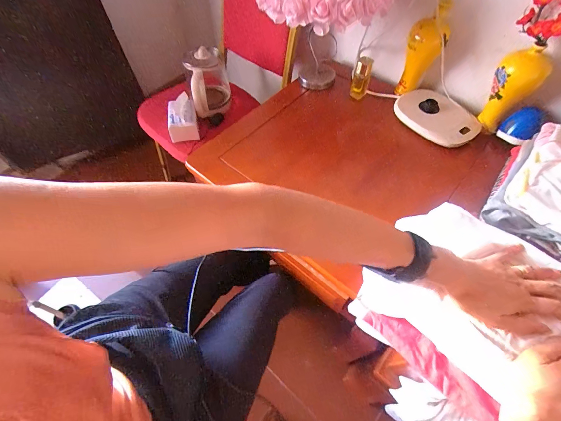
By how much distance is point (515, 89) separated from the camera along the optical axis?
680 millimetres

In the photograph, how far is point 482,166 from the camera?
2.365 ft

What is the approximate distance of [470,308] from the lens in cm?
33.9

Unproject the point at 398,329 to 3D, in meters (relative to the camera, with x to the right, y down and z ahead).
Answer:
(0.169, 0.172, 0.409)

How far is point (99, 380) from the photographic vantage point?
0.242 m

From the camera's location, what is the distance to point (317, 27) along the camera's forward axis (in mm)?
667

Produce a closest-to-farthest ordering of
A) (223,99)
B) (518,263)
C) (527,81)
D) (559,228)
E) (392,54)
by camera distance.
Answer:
(518,263) → (559,228) → (527,81) → (392,54) → (223,99)

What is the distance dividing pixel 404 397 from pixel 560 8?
863 mm

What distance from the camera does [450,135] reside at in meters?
0.759

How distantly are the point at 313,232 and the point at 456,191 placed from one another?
21.80 inches

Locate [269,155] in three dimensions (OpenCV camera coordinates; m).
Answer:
(-0.033, -0.165, 0.846)

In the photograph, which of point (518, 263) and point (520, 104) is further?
point (520, 104)

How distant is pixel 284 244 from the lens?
31.0 cm

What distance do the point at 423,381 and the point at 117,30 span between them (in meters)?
1.170

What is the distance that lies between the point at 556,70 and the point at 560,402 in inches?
28.38

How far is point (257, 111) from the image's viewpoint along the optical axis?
835mm

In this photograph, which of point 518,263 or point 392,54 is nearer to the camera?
point 518,263

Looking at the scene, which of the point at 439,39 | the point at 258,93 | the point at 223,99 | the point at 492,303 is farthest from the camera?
the point at 258,93

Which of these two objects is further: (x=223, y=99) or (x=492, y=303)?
(x=223, y=99)

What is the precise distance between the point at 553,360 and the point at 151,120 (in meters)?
1.074

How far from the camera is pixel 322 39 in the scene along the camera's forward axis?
2.868ft

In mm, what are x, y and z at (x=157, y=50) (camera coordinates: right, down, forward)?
(-393, -511, 907)

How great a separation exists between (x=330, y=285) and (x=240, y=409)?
28.8 centimetres
